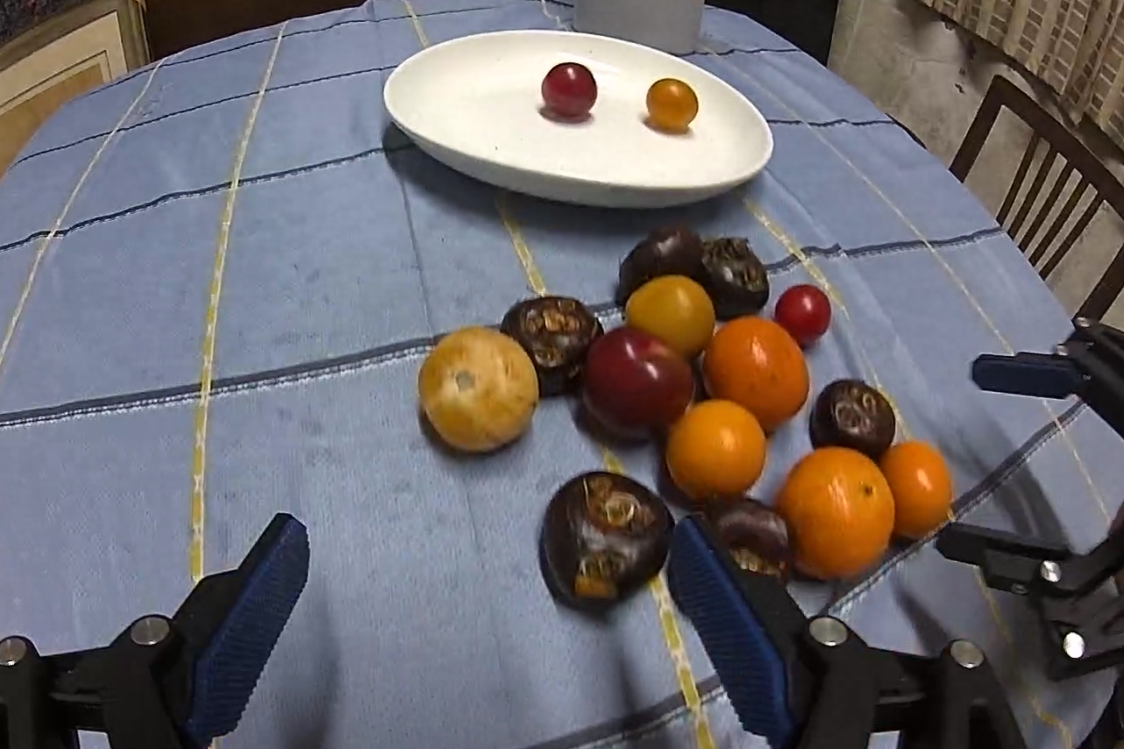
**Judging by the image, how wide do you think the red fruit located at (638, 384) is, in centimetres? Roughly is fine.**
Around 4 cm, I'd say.

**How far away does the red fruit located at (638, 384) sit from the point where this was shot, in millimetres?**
Close to 178 mm.

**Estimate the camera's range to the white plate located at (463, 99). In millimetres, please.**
About 349 mm from the camera.

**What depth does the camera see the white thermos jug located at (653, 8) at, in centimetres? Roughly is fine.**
About 42 cm.

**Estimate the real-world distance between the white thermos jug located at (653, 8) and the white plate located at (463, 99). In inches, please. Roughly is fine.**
Close to 10 in.

